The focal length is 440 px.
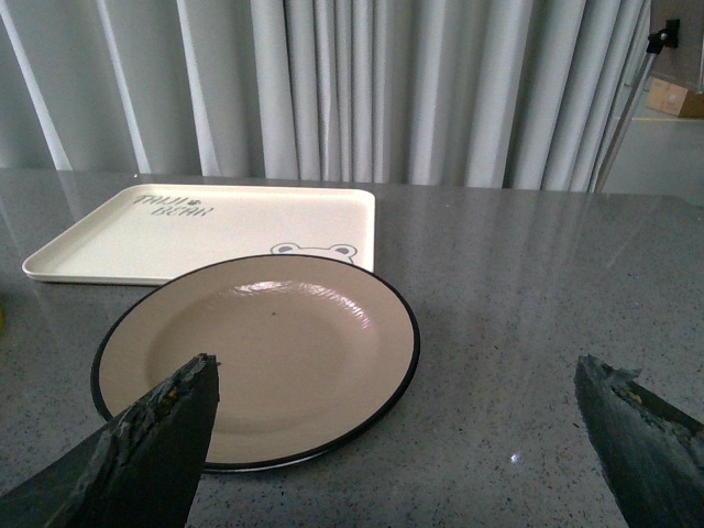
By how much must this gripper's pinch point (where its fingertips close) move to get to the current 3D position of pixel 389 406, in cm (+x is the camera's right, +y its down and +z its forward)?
(1.4, 5.8, 15.4)

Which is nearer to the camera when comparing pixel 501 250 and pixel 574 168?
pixel 501 250

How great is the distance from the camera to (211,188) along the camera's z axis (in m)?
0.651

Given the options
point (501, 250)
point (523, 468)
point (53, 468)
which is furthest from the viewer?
point (501, 250)

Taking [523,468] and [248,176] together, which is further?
[248,176]

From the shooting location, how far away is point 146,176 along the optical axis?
717 mm

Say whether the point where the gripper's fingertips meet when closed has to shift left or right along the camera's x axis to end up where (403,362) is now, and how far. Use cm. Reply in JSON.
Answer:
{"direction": "right", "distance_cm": 2.5}

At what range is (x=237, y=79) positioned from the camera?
2.169 ft

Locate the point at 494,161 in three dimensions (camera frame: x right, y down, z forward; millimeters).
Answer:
(220, -167, 676)

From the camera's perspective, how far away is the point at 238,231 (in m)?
0.548

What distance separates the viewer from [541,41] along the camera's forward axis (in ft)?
1.961

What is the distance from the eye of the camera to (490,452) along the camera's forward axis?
0.919ft

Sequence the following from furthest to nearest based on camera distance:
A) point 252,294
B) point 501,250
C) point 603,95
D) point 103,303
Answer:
point 603,95 → point 501,250 → point 103,303 → point 252,294

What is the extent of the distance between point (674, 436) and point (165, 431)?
86 millimetres

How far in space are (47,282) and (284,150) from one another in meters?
0.379

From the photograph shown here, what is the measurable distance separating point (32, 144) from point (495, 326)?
80.9cm

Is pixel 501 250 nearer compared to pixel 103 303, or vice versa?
pixel 103 303

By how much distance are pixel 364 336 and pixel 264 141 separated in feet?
1.539

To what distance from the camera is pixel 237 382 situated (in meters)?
0.309

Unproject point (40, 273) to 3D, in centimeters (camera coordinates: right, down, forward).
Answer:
(-31.9, 0.4, 44.3)

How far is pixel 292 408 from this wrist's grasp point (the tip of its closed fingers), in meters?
0.209

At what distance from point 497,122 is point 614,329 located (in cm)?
37.1

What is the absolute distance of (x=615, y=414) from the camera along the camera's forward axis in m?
0.084

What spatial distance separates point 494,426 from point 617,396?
235 millimetres

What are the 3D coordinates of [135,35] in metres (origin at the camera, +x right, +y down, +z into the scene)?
(-0.315, -0.339, 0.630)

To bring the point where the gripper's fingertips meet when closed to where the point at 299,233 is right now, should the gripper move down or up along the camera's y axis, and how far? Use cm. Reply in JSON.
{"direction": "up", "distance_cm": 6.6}

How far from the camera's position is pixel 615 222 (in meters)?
0.602
